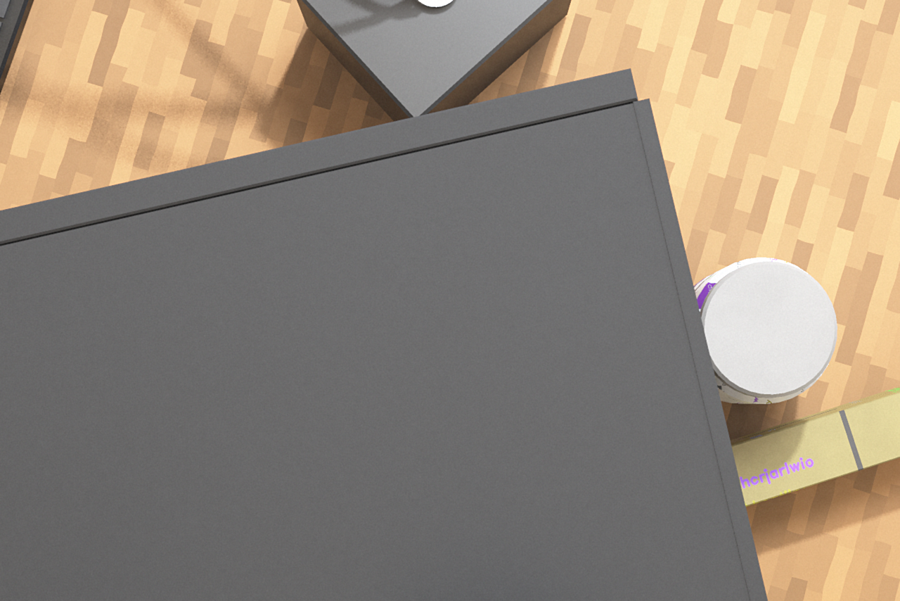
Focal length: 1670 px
What's the depth to point (737, 105), in metres? Tell me briefly. Answer: From the lens, point (737, 105) is about 1.055 m away.
So how far away from us is the jar near (766, 330) in this picture, in metres? Tell me briefly. Answer: The camera depth at the jar near (766, 330) is 0.940 m.
what is distance between point (763, 391) and the jar near (766, 330)
Measure in metres. Use a full sentence. Answer: The real-world distance between point (763, 391) and the jar near (766, 330) is approximately 0.034 m.
